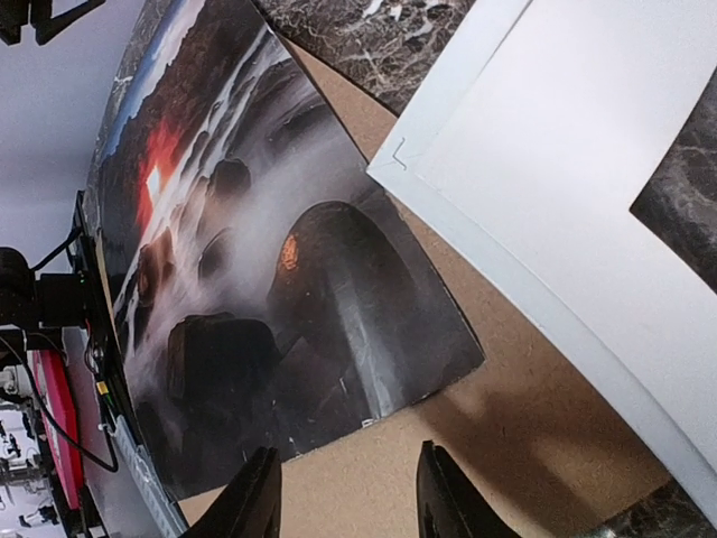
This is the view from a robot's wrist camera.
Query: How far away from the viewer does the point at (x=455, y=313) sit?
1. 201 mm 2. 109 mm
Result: 2
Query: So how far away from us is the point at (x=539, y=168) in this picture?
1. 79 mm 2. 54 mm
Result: 1
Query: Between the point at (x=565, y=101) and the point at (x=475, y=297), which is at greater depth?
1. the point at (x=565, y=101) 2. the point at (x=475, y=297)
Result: 2
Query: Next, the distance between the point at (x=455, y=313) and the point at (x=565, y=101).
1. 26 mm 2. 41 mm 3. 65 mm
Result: 3
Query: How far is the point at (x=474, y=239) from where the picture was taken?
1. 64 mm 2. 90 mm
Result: 2
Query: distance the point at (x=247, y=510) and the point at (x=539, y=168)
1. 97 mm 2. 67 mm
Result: 1
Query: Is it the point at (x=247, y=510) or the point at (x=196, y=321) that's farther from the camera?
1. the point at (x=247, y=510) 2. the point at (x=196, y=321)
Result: 2
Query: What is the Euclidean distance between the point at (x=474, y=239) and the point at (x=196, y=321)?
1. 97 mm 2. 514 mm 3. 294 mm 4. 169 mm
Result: 4
